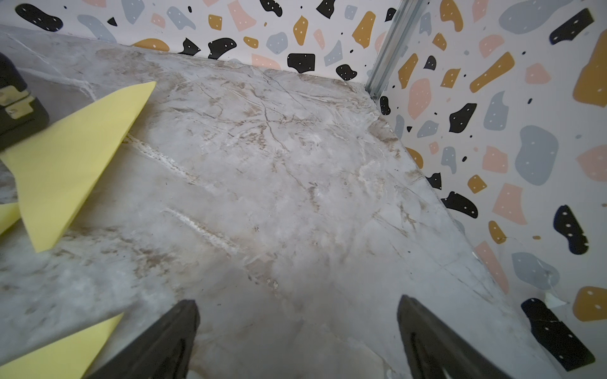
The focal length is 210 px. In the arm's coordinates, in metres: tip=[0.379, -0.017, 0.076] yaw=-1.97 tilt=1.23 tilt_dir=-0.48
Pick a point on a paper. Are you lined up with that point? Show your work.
Paper: at (58, 162)
Spot straight below the gripper: (279, 338)
Offset right in the image ~ -0.186 m
Offset up in the image ~ 0.098 m
Image right, in the arm's axes = (cos(yaw), sin(yaw)) = (cos(-1.97), sin(-1.97)) = (-0.389, -0.921)
Image up, in the arm's axes = (-sin(yaw), cos(yaw)) = (0.921, -0.389)
Move = offset right * image right + offset up * image up = -0.186 * (-0.389, -0.921) + 0.098 * (0.921, -0.389) = (0.163, 0.133) m
New position = tip + move = (0.379, -0.017) + (0.163, 0.133) = (0.542, 0.116) m
Length of the move = sqrt(0.163**2 + 0.133**2) = 0.210 m
Lined up (within 0.02 m)? 0.210 >= 0.02, so no
